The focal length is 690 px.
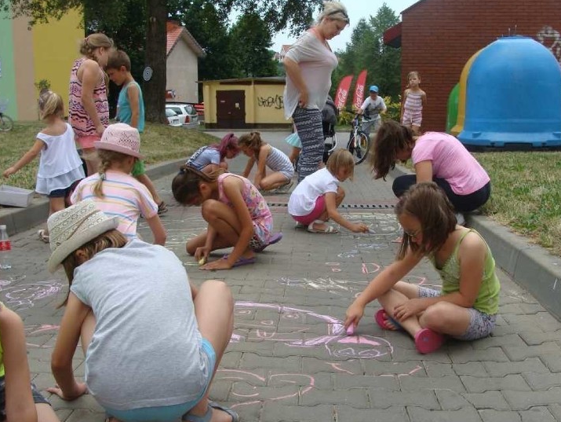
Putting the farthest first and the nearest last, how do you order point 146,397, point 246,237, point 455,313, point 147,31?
point 147,31, point 246,237, point 455,313, point 146,397

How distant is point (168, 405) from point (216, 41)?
5700 centimetres

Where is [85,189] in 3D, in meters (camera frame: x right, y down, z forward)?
(-1.19, -0.13, 4.26)

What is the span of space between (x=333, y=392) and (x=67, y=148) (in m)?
4.04

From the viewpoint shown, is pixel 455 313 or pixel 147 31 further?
pixel 147 31

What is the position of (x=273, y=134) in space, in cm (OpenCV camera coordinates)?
(-31, -335, 3044)

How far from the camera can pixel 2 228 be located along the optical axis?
5231 mm

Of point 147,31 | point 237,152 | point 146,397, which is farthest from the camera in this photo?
point 147,31

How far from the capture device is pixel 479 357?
348 centimetres

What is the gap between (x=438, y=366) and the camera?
11.0 feet

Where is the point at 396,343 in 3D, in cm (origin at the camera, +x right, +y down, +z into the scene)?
(62, 71, 368)

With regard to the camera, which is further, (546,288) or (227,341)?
(546,288)

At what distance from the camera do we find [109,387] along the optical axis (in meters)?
2.44

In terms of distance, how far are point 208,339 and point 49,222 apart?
0.79 meters

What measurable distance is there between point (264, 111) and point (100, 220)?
38436mm

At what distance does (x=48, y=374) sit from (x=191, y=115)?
132 ft

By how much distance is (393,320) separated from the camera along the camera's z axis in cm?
386

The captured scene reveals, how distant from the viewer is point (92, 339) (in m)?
2.50

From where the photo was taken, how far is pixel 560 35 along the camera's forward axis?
2086 centimetres

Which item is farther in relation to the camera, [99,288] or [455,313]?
[455,313]

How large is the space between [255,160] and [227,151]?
2555 mm

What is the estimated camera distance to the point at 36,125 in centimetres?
1969

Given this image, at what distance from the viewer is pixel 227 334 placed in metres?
2.77
